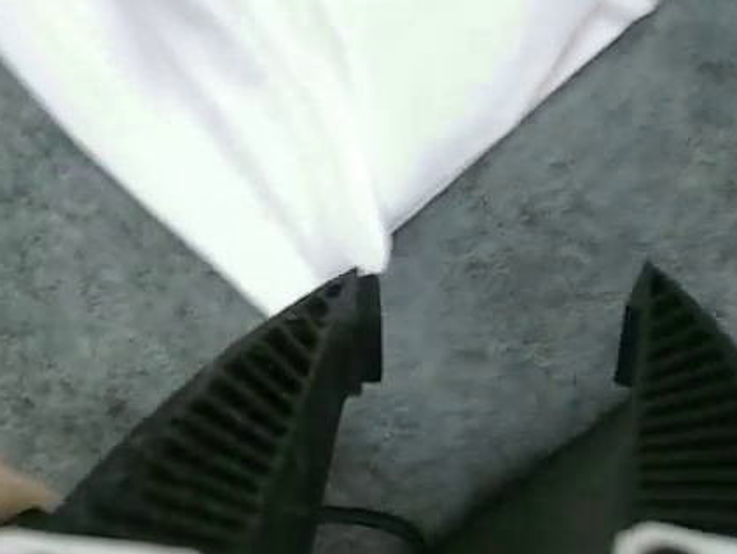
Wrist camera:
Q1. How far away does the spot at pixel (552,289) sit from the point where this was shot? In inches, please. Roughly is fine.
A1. 8 in.

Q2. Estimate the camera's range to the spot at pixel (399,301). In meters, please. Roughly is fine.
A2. 0.19 m.

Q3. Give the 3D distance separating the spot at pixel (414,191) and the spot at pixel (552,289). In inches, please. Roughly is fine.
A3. 2 in.

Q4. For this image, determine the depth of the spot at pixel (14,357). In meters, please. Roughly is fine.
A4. 0.18 m.

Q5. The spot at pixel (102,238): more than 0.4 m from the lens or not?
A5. Nope.

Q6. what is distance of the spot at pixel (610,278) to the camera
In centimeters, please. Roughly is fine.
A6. 20 cm.

